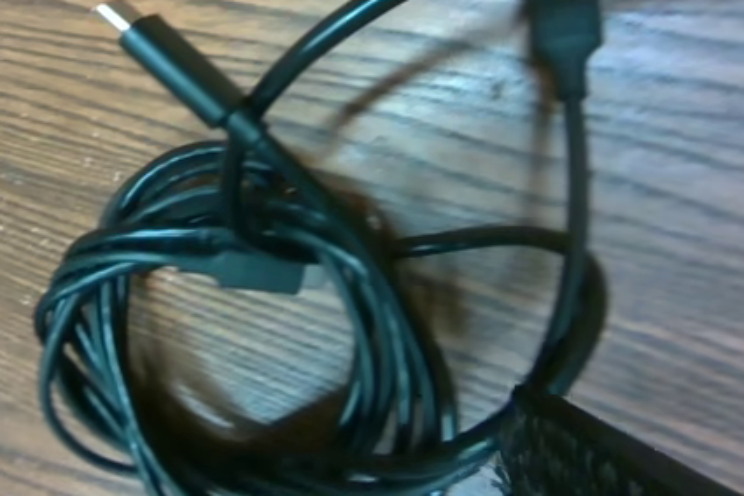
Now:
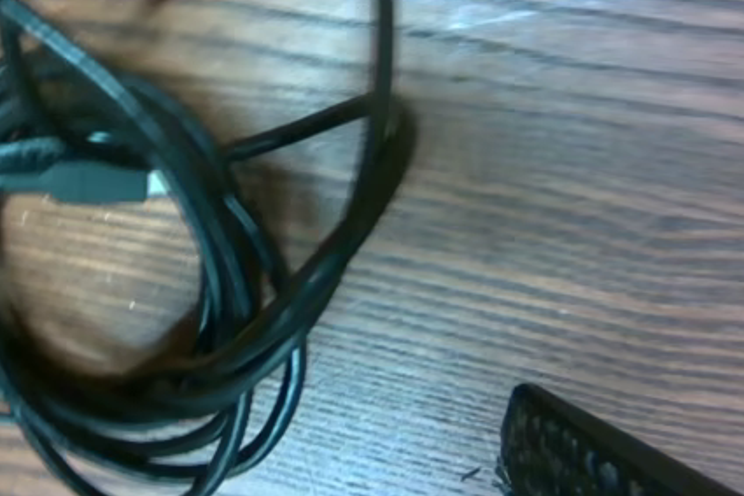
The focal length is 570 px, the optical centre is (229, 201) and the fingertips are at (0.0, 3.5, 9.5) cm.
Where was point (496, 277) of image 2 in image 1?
[639, 415]
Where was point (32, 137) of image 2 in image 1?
[207, 225]
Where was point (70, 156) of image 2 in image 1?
[240, 246]
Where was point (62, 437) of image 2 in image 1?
out of view
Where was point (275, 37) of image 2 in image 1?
[438, 154]
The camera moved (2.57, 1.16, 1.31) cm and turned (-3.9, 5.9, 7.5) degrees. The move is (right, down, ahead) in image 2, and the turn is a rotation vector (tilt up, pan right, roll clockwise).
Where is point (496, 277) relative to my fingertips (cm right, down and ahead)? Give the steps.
Match in image 1: (639, 415)
Lens distortion: small
With the camera's turn undone = (639, 415) rotated by (3.9, -5.9, -7.5) degrees = (569, 313)
Disparity in x = 569 - 496 = 73 px
Pixels from centre = 569 - 229 = 340 px
Depth = (focal length * move right - pixels from centre * move ahead) / disparity = (570 * 2.57 - 340 * 1.31) / 73 = (1464.9 - 445.4) / 73 = 1019.5 / 73 = 14.0 cm
Right of the camera = (x - centre x) * depth / focal length = (496 - 229) * 14.0 / 570 = 6.6 cm
Down from the camera = (y - centre y) * depth / focal length = (277 - 201) * 14.0 / 570 = 1.9 cm
From the fingertips = (right, down, depth) - fingertips = (6.6, 1.9, 14.0) - (0.0, 3.5, 9.5) = (6.6, -1.6, 4.5) cm
Would the fingertips close on that exact spot? no
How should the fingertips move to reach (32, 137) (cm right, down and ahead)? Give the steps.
Match in image 1: (207, 225)
Lens distortion: small
With the camera's turn undone = (207, 225) rotated by (3.9, -5.9, -7.5) degrees = (149, 193)
Disparity in x = 149 - 32 = 117 px
Pixels from centre = 149 - 229 = -80 px
Depth = (focal length * move right - pixels from centre * move ahead) / disparity = (570 * 2.57 - (-80) * 1.31) / 117 = (1464.9 - (-104.8)) / 117 = 1569.7 / 117 = 13.4 cm
Right of the camera = (x - centre x) * depth / focal length = (32 - 229) * 13.4 / 570 = -4.6 cm
Down from the camera = (y - centre y) * depth / focal length = (137 - 201) * 13.4 / 570 = -1.5 cm
From the fingertips = (right, down, depth) - fingertips = (-4.6, -1.5, 13.4) - (0.0, 3.5, 9.5) = (-4.6, -5.0, 3.9) cm
Would the fingertips close on that exact spot? no
